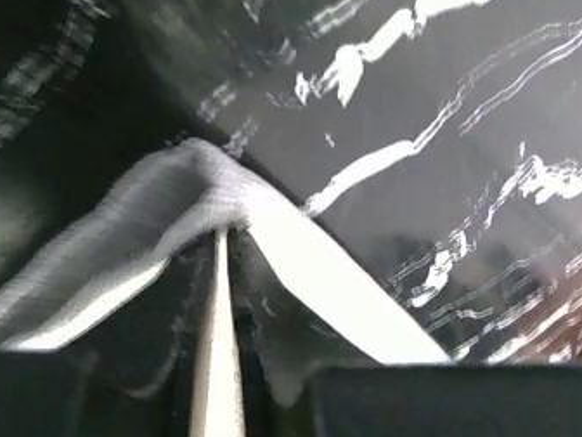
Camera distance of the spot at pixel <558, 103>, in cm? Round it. 20 centimetres
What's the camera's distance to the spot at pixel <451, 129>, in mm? 181 millimetres
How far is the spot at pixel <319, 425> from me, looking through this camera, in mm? 35 millimetres
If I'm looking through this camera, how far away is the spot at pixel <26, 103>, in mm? 104 millimetres
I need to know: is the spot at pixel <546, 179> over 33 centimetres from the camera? No
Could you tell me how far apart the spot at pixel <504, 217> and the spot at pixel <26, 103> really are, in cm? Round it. 18 centimetres
